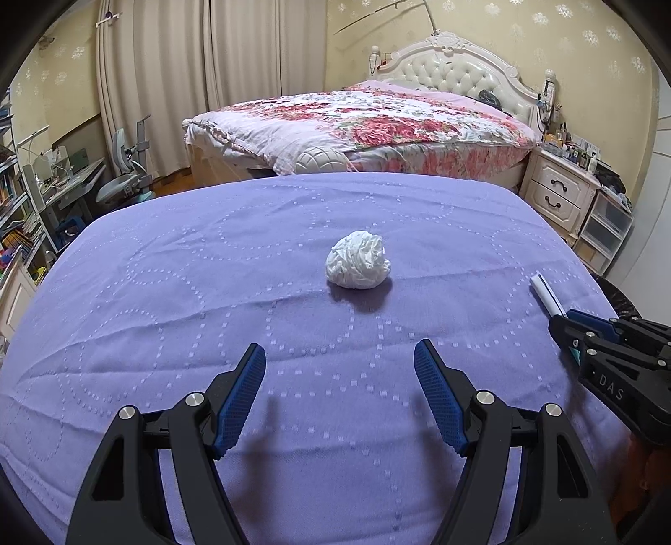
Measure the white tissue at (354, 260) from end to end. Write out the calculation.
Physical size ≈ 4.1 cm
Endpoints: (326, 260), (387, 260)
Size in the image = 387 - 326 = 61 px
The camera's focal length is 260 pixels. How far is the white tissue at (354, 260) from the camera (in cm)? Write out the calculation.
Depth = focal length × physical size / size in the image = 260 × 4.1 / 61 = 17.5 cm
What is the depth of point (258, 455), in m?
0.102
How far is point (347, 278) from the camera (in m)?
0.169
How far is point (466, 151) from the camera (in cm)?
71.5
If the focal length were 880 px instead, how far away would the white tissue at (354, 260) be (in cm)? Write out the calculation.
Depth = focal length × physical size / size in the image = 880 × 4.1 / 61 = 59.1 cm
